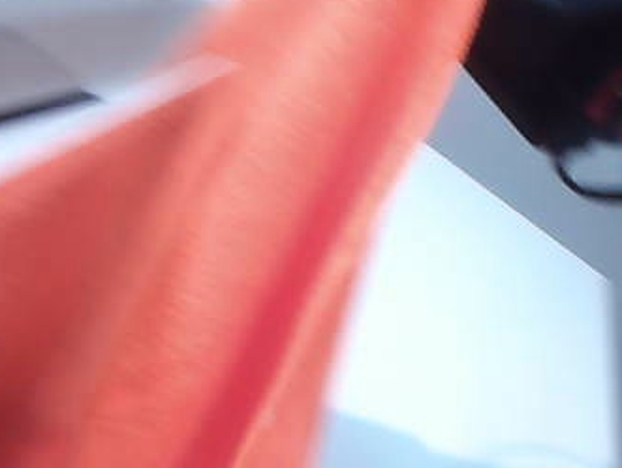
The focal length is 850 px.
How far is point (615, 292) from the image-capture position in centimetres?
113.3

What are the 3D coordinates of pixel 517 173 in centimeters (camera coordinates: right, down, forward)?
(27.8, -8.2, 113.0)

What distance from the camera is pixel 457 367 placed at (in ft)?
2.366

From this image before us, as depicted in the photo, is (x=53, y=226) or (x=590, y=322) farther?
(x=590, y=322)

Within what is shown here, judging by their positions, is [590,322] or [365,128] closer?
[365,128]

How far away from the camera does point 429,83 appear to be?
0.269m

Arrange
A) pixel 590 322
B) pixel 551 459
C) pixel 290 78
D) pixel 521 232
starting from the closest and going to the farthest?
pixel 290 78, pixel 551 459, pixel 590 322, pixel 521 232

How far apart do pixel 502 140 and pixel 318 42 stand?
0.902 meters

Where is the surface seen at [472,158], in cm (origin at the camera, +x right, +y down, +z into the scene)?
(21.8, -10.3, 114.2)

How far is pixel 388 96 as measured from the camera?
272mm

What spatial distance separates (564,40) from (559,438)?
523mm

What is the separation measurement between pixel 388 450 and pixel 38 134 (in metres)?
0.338

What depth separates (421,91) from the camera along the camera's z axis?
270 millimetres

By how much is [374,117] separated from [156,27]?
28.95 inches

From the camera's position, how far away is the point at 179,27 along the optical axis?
999 millimetres

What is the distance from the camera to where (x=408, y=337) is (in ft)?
2.354

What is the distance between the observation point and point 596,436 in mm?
767
